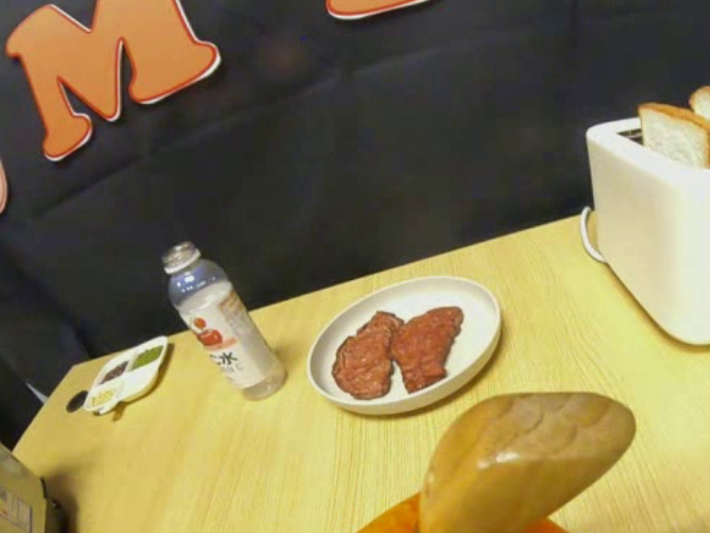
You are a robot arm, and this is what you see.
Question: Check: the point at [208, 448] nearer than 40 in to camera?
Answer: yes

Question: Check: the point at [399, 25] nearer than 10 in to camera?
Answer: no

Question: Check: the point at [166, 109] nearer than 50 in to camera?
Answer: yes

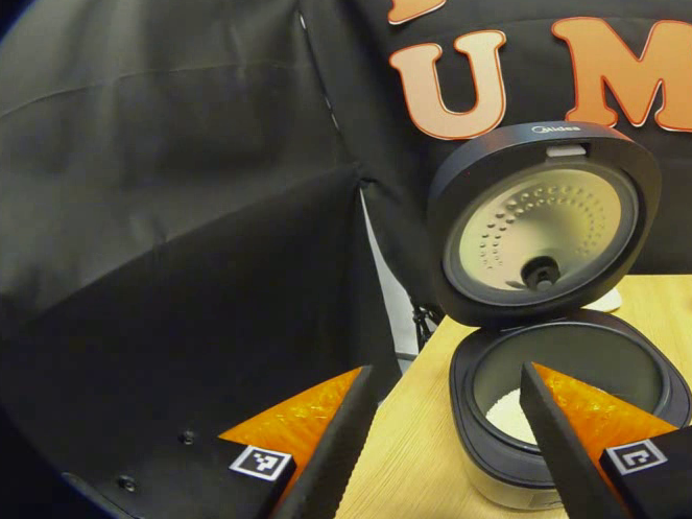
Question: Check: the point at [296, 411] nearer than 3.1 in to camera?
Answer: no

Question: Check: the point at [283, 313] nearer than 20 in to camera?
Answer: no

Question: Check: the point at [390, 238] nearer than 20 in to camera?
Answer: no

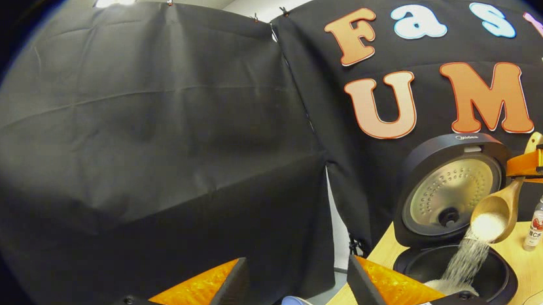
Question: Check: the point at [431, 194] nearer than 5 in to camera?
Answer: no

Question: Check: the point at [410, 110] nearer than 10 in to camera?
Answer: no

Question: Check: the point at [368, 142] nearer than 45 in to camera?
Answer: yes

